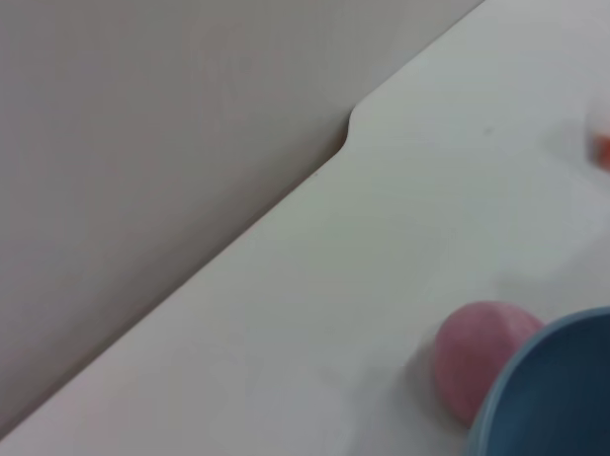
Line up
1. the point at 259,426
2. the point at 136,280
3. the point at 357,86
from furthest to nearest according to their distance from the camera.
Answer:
the point at 357,86, the point at 136,280, the point at 259,426

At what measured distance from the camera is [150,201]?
1.161 ft

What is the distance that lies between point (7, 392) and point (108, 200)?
12.3cm

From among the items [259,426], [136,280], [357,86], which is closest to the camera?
[259,426]

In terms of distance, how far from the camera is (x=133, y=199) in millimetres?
343

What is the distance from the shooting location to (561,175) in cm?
41.1

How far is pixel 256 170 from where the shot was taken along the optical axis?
42.1cm

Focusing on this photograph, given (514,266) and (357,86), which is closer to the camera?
(514,266)

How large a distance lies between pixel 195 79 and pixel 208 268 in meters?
0.116

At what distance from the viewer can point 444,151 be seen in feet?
1.431

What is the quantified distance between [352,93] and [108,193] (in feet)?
0.729

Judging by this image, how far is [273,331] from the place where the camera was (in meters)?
0.339

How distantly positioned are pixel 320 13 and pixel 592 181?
0.212m

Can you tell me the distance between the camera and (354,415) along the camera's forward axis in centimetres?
30.2

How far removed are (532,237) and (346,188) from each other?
12.4 centimetres

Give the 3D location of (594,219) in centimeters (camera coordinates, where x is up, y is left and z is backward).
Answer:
(0.5, -18.2, -38.2)

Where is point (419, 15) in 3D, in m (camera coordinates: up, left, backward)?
(0.174, -0.094, -0.496)

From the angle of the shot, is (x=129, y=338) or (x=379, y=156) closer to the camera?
(x=129, y=338)

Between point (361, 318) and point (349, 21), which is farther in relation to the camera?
point (349, 21)

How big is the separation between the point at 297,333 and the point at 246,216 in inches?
5.01

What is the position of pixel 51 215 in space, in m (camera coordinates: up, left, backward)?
(0.006, 0.127, -0.304)

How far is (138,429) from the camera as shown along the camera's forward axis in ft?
0.999

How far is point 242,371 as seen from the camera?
0.323m
